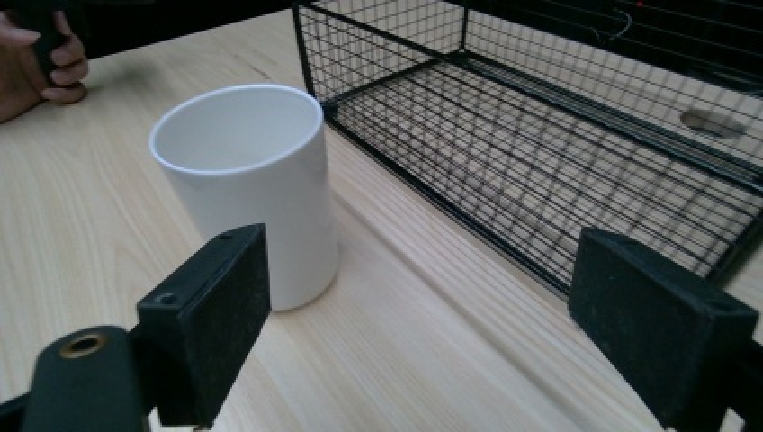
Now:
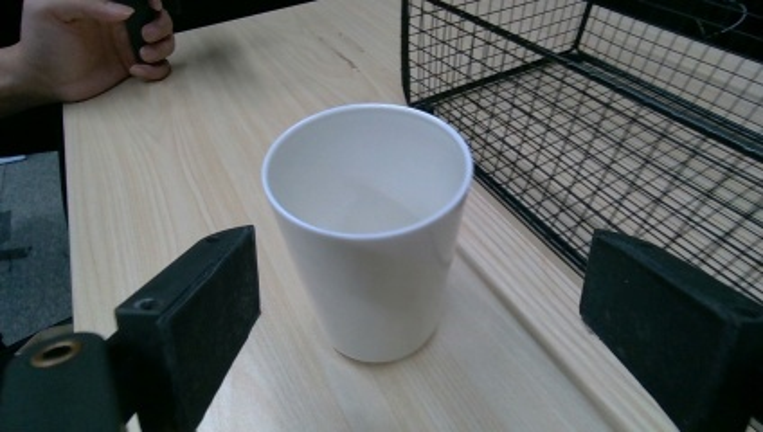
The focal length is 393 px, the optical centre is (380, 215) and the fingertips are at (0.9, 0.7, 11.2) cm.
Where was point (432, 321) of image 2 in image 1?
[331, 269]
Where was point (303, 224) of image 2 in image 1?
[201, 179]
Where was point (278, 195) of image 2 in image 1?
[168, 161]
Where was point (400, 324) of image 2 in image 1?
[301, 274]
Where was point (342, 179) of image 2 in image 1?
[234, 154]
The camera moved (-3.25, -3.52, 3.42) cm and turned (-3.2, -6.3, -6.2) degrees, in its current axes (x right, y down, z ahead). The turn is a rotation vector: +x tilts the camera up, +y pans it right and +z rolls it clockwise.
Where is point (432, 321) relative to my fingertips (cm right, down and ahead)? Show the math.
In image 1: (331, 269)
Lens distortion: small
Corrected for the turn = (331, 269) rotated by (3.2, 6.3, 6.2) degrees = (370, 243)
Shift in y = 243 − 321 = -78 px
Pixels from centre = 243 − 215 = 28 px
Depth = (focal length × move down − pixels from centre × move ahead) ÷ shift = (393 × (-3.52) − 28 × 3.42) ÷ (-78) = (-1383.36 − 95.76) ÷ (-78) = -1479.12 ÷ (-78) = 19.0 cm
Right of the camera = (x − centre x) × depth ÷ focal length = (432 − 380) × 19.0 ÷ 393 = 2.5 cm
Down from the camera = (y − centre y) × depth ÷ focal length = (321 − 215) × 19.0 ÷ 393 = 5.1 cm
From the fingertips = (right, down, depth) − fingertips = (2.5, 5.1, 19.0) − (0.9, 0.7, 11.2) = (1.6, 4.4, 7.8) cm
Would closing now pinch that exact spot? no
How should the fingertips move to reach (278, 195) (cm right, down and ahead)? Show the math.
In image 1: (168, 161)
Lens distortion: small
Corrected for the turn = (168, 161) rotated by (3.2, 6.3, 6.2) degrees = (227, 122)
Shift in y = 122 − 195 = -73 px
Pixels from centre = 122 − 215 = -93 px
Depth = (focal length × move down − pixels from centre × move ahead) ÷ shift = (393 × (-3.52) − (-93) × 3.42) ÷ (-73) = (-1383.36 − (-318.06)) ÷ (-73) = -1065.3 ÷ (-73) = 14.6 cm
Right of the camera = (x − centre x) × depth ÷ focal length = (278 − 380) × 14.6 ÷ 393 = -3.8 cm
Down from the camera = (y − centre y) × depth ÷ focal length = (195 − 215) × 14.6 ÷ 393 = -0.7 cm
From the fingertips = (right, down, depth) − fingertips = (-3.8, -0.7, 14.6) − (0.9, 0.7, 11.2) = (-4.7, -1.4, 3.4) cm
Would closing now pinch that exact spot? no
